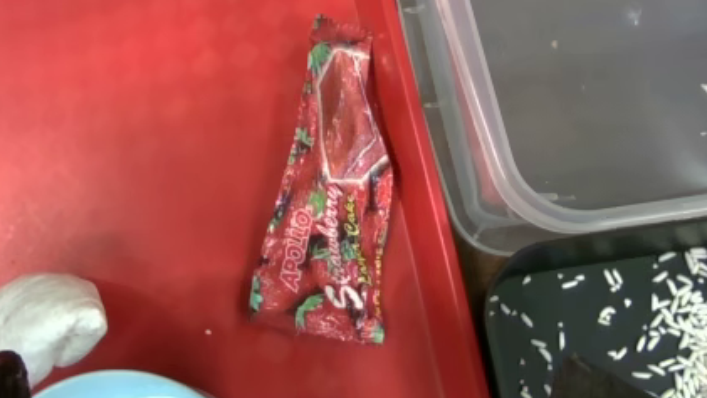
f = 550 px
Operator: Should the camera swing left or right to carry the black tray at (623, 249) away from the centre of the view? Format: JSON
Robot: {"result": "left"}
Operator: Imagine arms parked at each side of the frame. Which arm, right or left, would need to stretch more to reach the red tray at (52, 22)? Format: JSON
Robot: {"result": "right"}
